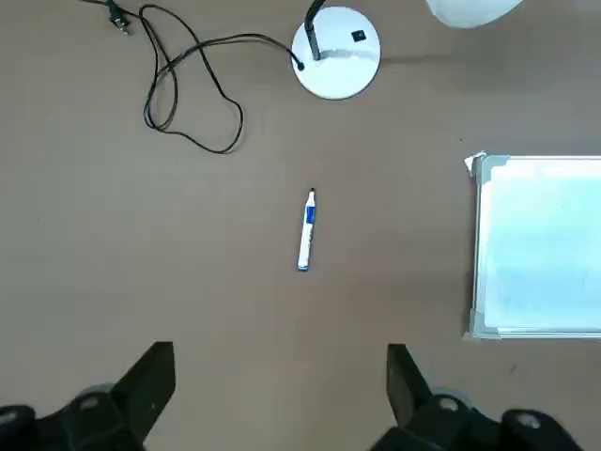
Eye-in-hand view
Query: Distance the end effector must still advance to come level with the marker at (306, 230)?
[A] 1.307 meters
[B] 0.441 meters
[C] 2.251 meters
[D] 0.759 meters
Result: [B]
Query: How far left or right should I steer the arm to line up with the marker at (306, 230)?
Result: 0.008 meters to the right
